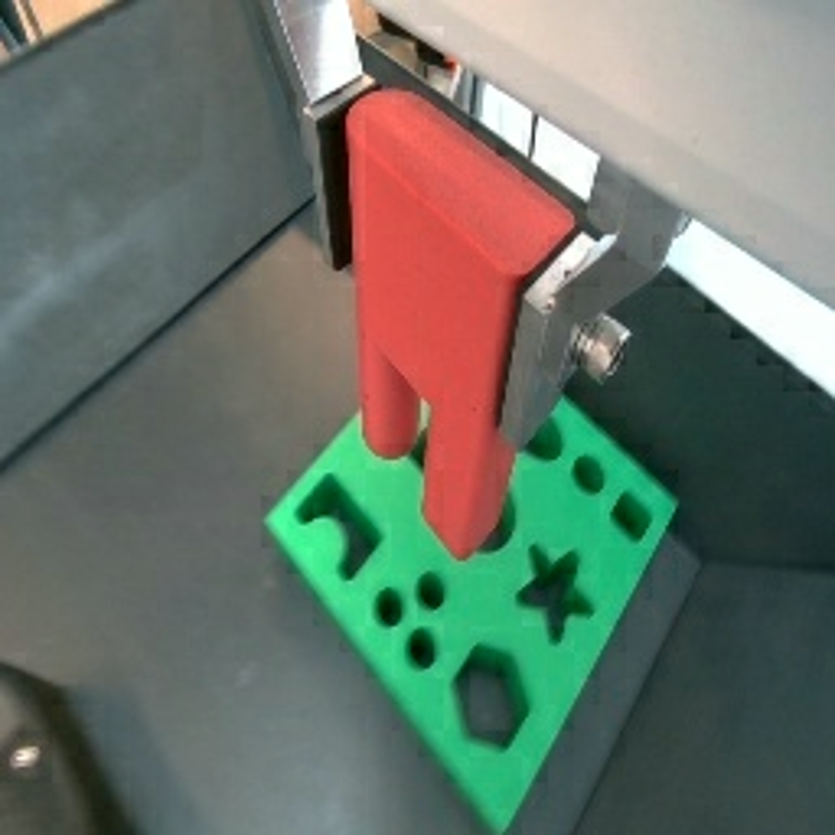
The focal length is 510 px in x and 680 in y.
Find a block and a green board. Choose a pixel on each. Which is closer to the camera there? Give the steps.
Block: at (448, 236), depth ≈ 11.4 cm
Green board: at (487, 657), depth ≈ 37.5 cm
Depths: 11.4 < 37.5
Answer: block
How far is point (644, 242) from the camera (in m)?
0.089
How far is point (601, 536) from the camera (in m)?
0.389
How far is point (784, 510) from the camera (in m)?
0.370
